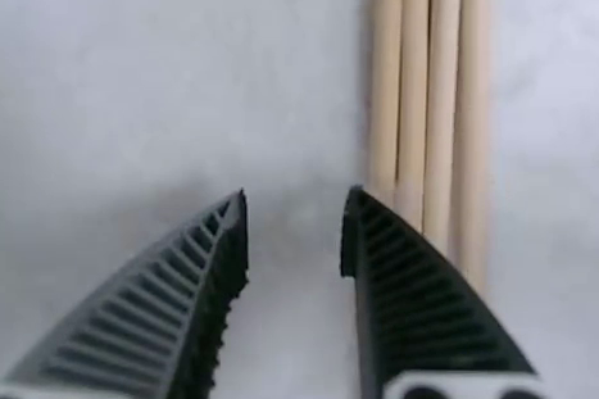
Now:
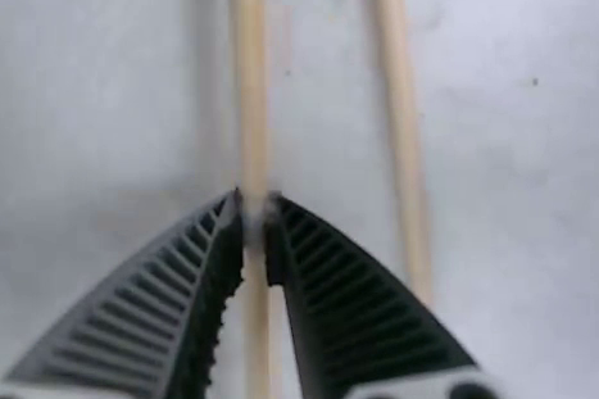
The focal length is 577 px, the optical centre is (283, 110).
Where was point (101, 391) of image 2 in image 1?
on the gripper
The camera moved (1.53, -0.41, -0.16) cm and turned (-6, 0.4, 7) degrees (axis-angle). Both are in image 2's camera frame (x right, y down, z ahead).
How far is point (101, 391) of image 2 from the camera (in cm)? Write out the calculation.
In image 1: it moves with the camera, so can't triangulate
Depth by eye ≈ 7.8 cm
